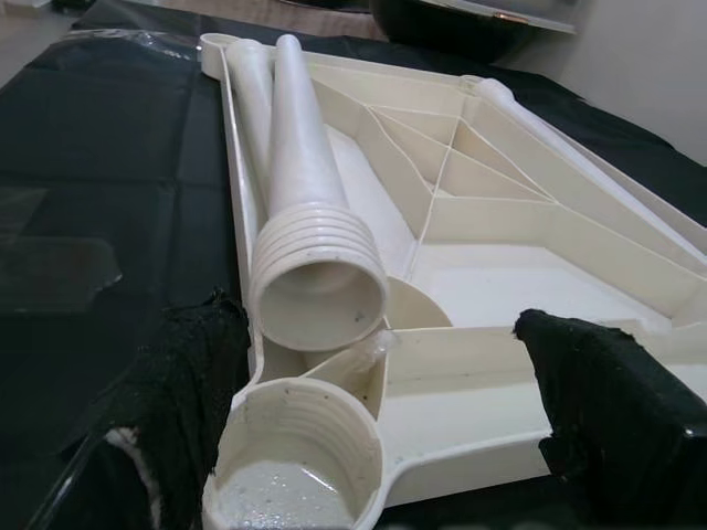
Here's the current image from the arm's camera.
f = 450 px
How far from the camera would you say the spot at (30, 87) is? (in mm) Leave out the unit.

348

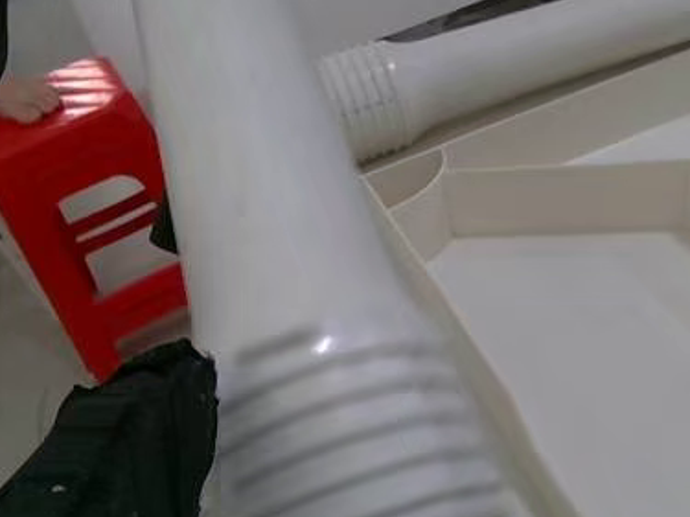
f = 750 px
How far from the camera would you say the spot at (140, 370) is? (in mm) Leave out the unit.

94

